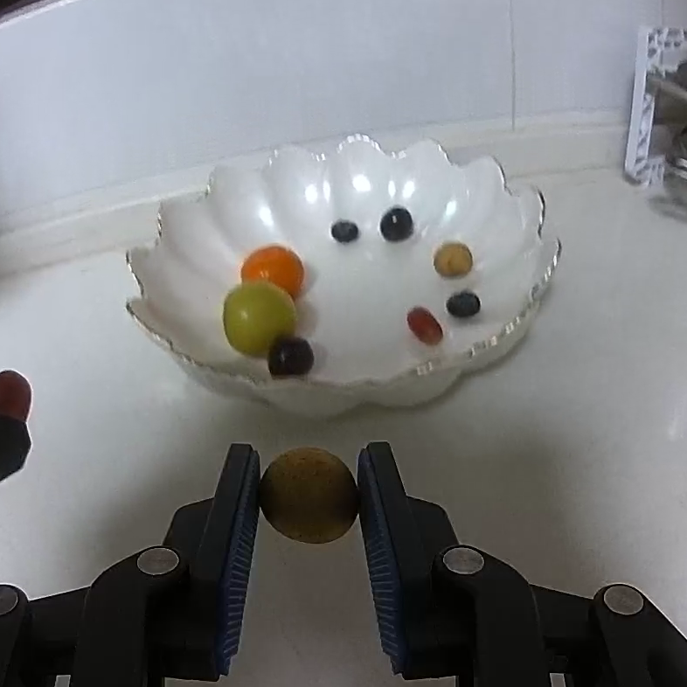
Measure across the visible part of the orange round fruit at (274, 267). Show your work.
Physical span ≈ 4.3 cm
Opposite edges: (246, 257), (303, 277)
Apparent span = √((303 - 246)² + (277 - 257)²) = 60 px
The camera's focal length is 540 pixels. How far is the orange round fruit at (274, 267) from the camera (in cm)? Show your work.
Distance from the camera = focal length × physical span / apparent span = 540 × 4.3 / 60 = 38.7 cm
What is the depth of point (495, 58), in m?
0.44
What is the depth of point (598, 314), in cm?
34.5
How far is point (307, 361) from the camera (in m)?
0.32
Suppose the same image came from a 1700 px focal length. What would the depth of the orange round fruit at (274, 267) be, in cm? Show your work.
Distance from the camera = focal length × physical span / apparent span = 1700 × 4.3 / 60 = 121.8 cm
